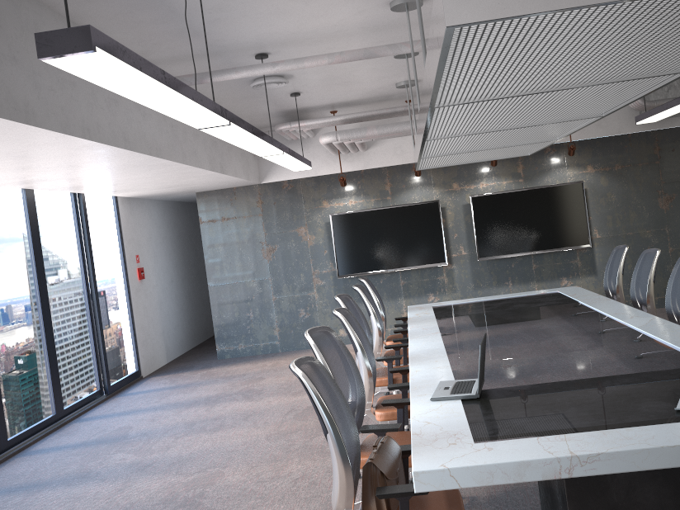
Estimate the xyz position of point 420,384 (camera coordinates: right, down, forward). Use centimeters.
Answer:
(48, 76, 434)

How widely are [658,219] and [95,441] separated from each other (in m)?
8.01

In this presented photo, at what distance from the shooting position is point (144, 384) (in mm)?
9771

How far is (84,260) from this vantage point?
9.11m

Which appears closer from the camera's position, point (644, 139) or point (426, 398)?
point (426, 398)

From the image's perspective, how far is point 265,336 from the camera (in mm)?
11001

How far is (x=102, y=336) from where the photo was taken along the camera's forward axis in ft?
30.3

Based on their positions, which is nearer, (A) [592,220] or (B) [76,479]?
(B) [76,479]

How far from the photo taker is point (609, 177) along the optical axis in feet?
34.3

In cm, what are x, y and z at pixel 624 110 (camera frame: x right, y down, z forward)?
(406, -207, 1038)

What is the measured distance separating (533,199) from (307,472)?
20.9 feet

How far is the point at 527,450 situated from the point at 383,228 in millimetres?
7807

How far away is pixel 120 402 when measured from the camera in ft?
28.9

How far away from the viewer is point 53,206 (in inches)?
335

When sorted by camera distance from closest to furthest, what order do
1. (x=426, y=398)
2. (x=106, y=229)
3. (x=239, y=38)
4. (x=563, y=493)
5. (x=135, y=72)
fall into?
(x=135, y=72) < (x=563, y=493) < (x=426, y=398) < (x=239, y=38) < (x=106, y=229)

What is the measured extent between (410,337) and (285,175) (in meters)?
5.29

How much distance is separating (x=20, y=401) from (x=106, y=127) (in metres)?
3.46

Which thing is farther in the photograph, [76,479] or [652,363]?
[76,479]

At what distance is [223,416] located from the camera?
7.41 metres

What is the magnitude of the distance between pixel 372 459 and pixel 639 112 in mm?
8797

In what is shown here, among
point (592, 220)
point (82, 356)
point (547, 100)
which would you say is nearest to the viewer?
point (547, 100)

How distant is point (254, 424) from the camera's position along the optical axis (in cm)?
692

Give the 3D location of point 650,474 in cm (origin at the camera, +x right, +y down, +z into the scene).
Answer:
(133, 94, 314)
